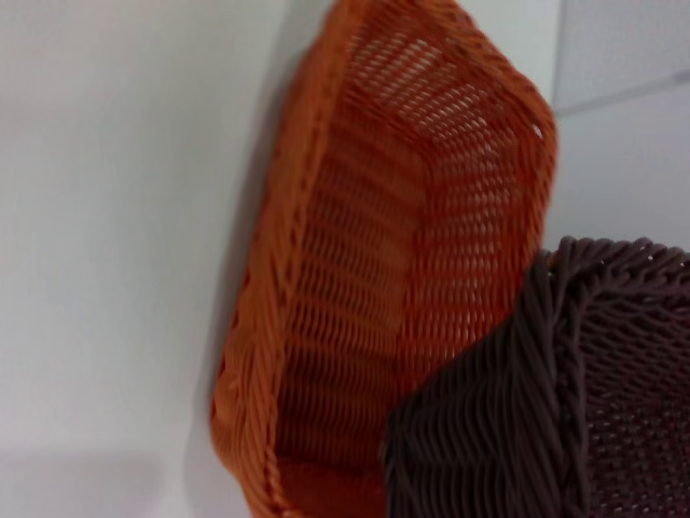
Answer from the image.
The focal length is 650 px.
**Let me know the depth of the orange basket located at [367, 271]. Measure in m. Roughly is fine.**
It's roughly 0.43 m from the lens.

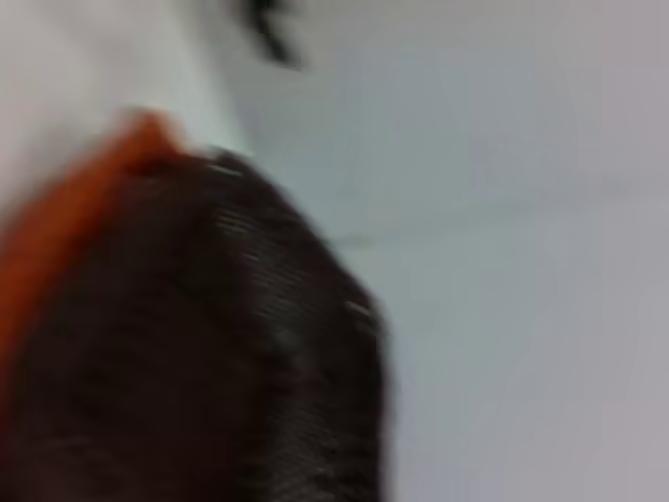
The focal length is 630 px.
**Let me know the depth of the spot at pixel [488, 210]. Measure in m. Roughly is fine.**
It's roughly 0.89 m from the lens.

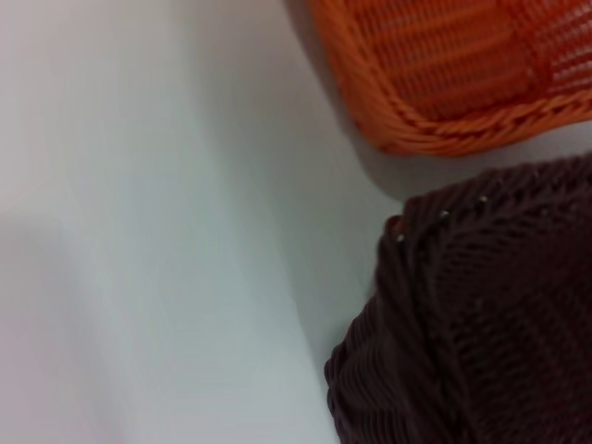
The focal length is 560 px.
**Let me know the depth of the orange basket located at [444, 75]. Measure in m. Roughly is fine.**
It's roughly 0.36 m from the lens.

